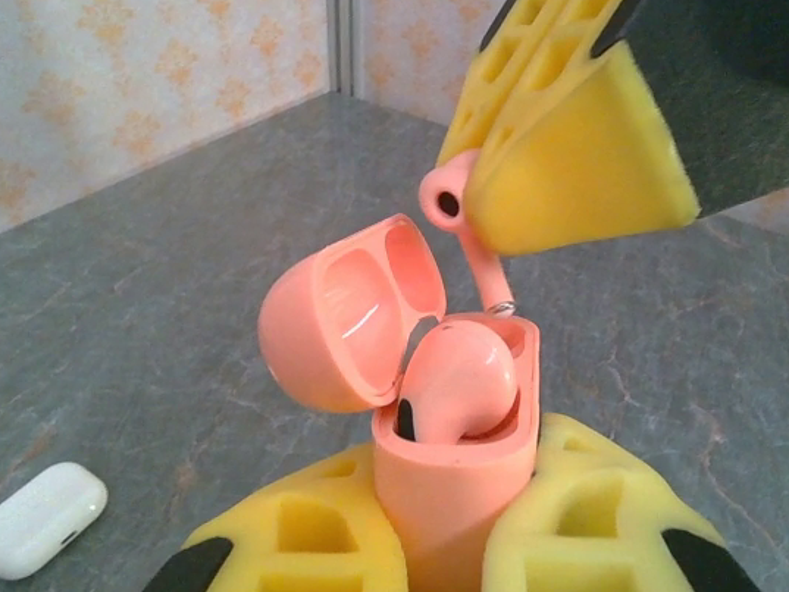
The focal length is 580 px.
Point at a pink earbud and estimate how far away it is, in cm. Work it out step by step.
Pixel: (459, 381)
Edge pixels: (404, 376), (517, 390)
Span in pixels = sqrt((517 - 404)^2 + (390 - 376)^2) = 114 px
Physical span ≈ 1.5 cm
Distance = focal length * physical span / span in pixels = 580 * 1.5 / 114 = 7.6 cm
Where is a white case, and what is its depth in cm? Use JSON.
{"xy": [60, 501], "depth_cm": 31.7}
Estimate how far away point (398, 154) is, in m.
0.72
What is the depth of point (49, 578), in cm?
30.3
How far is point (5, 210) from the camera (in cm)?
54.7
